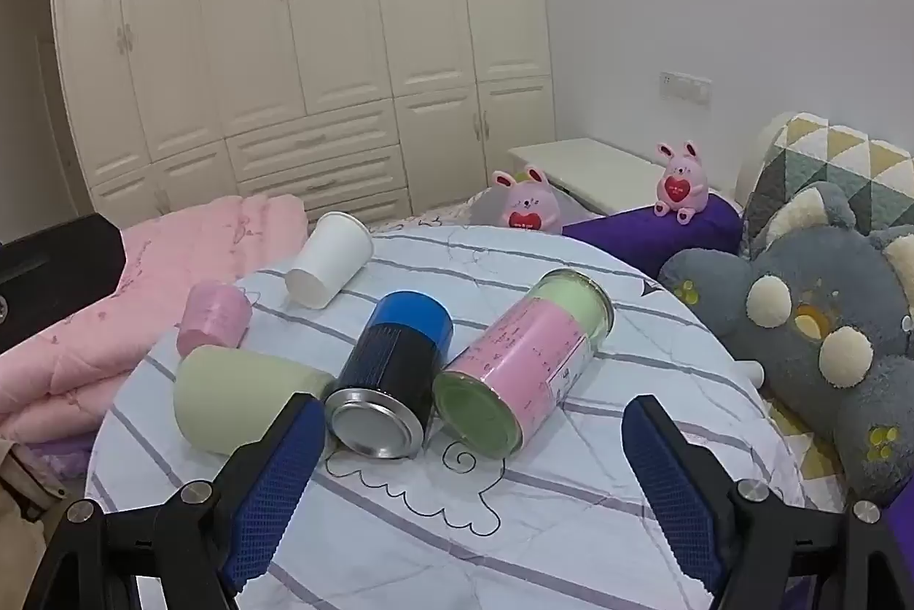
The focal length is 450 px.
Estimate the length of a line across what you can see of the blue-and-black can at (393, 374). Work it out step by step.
Actual size ≈ 5.4 cm
Edges: (347, 361), (431, 385)
Size in pixels = sqrt((431 - 347)^2 + (385 - 361)^2) = 87 px
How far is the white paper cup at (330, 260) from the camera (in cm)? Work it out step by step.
Actual size ≈ 10.5 cm
Edges: (303, 305), (357, 219)
Size in pixels = sqrt((357 - 303)^2 + (305 - 219)^2) = 102 px
Distance from the camera = focal length * actual size / size in pixels = 450 * 10.5 / 102 = 46.3 cm
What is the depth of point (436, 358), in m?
0.298
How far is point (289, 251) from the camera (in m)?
1.174
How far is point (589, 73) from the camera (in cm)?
171.7
